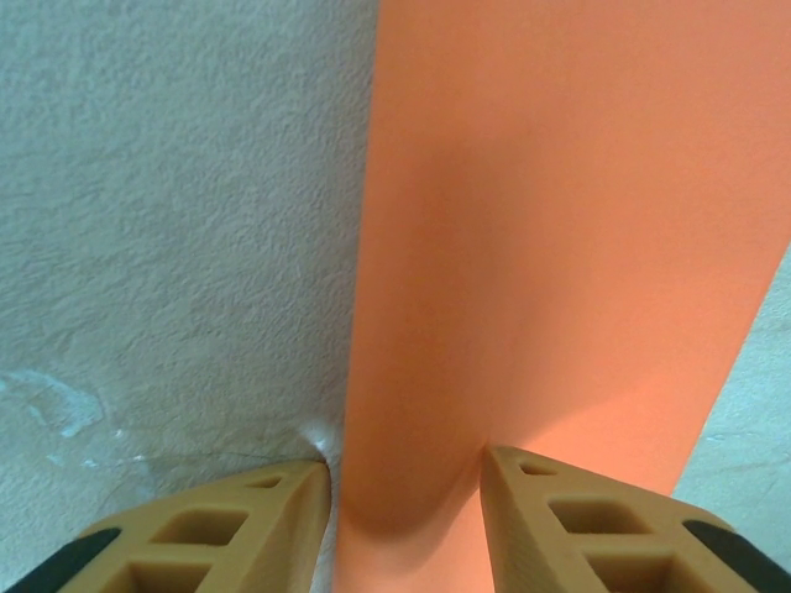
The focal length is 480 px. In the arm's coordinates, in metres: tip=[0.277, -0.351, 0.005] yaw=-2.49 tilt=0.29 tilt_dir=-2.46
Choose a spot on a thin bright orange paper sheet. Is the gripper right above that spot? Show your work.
Thin bright orange paper sheet: at (577, 209)
Spot straight below the gripper: (394, 469)
Gap right in the picture ≈ 0.030 m
Gap up in the picture ≈ 0.050 m
Picture right, in the arm's axes = (cos(yaw), sin(yaw)) = (cos(-2.49), sin(-2.49)) = (-0.795, -0.606)
Picture up, in the arm's axes = (-sin(yaw), cos(yaw)) = (0.606, -0.795)
Move = gap right × picture right + gap up × picture up = 0.030 × (-0.795, -0.606) + 0.050 × (0.606, -0.795) = (0.006, -0.058) m
New position = tip + move = (0.277, -0.351) + (0.006, -0.058) = (0.283, -0.409) m
Length of the move = √(0.006² + (-0.058)²) = 0.058 m
Lined up (within 0.02 m)? 0.058 ≥ 0.02, so no
